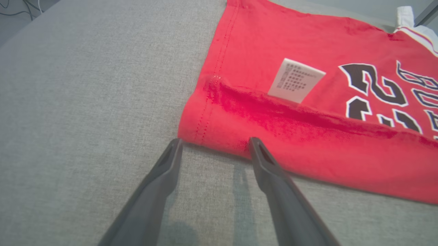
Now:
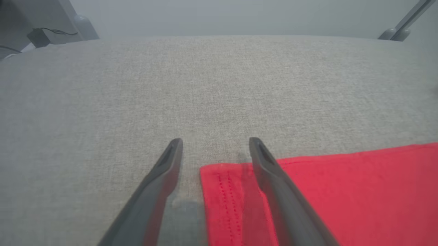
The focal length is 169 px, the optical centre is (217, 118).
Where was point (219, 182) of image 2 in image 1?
[225, 22]
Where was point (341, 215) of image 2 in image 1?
[287, 45]
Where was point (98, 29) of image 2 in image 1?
out of view
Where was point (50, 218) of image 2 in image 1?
[137, 20]
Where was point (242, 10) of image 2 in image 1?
out of view
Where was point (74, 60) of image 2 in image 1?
out of view
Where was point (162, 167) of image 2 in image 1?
on the gripper
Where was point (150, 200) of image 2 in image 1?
on the gripper
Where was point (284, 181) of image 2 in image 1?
on the gripper
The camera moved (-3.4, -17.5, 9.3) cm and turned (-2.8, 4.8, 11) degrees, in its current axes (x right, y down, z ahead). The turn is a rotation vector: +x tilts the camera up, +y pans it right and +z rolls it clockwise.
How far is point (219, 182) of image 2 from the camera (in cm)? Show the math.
Match in image 1: (225, 22)
Lens distortion: small
Corrected for the turn = (225, 22) rotated by (2.8, -4.8, -11) degrees = (191, 12)
Parallax in y = 12 - 182 = -170 px
Pixels from centre = 12 - 118 = -106 px
Depth = (focal length × move down - pixels from centre × move ahead) / parallax = (169 × (-17.5) - (-106) × 9.3) / (-170) = (-2957.5 - (-985.8)) / (-170) = -1971.7 / (-170) = 11.6 cm
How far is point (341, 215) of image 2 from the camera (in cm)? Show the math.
Match in image 1: (287, 45)
Lens distortion: small
Corrected for the turn = (287, 45) rotated by (2.8, -4.8, -11) degrees = (257, 26)
Parallax in y = 26 - 215 = -189 px
Pixels from centre = 26 - 118 = -92 px
Depth = (focal length × move down - pixels from centre × move ahead) / parallax = (169 × (-17.5) - (-92) × 9.3) / (-189) = (-2957.5 - (-855.6)) / (-189) = -2101.9 / (-189) = 11.1 cm
